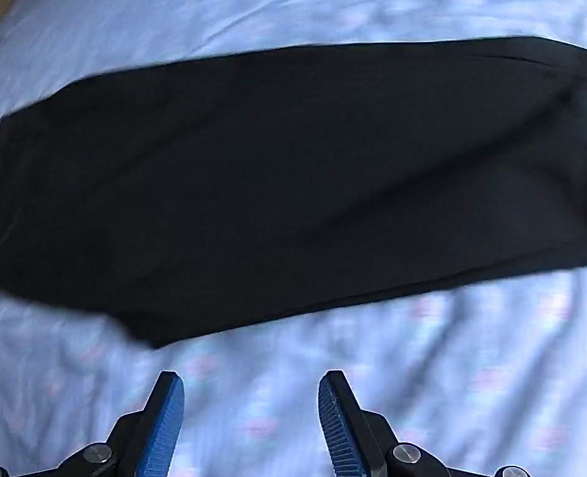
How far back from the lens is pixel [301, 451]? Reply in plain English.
Looks like 8.5 in.
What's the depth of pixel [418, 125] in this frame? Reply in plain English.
Pixel [418, 125] sits about 11.1 in away.
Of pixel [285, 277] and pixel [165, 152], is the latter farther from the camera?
yes
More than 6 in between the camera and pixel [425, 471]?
no
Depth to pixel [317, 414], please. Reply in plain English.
Approximately 8.8 in.
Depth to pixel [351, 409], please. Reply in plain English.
I'd estimate 3.6 in.
